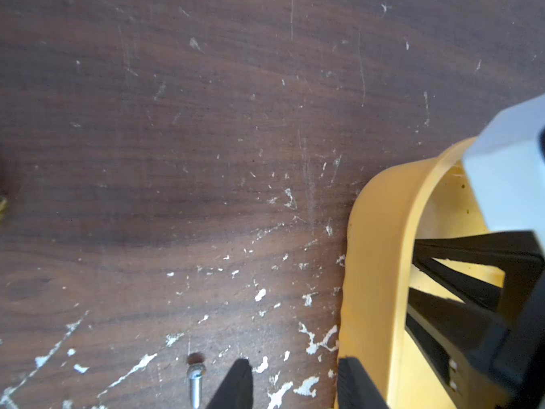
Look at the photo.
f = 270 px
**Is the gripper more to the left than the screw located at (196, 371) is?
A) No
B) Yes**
A) No

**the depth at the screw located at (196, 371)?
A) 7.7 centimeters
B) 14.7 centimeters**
B) 14.7 centimeters

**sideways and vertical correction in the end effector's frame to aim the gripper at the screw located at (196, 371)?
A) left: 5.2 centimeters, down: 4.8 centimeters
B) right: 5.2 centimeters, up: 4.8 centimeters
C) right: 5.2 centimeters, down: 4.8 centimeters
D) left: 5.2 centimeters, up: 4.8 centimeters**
A) left: 5.2 centimeters, down: 4.8 centimeters

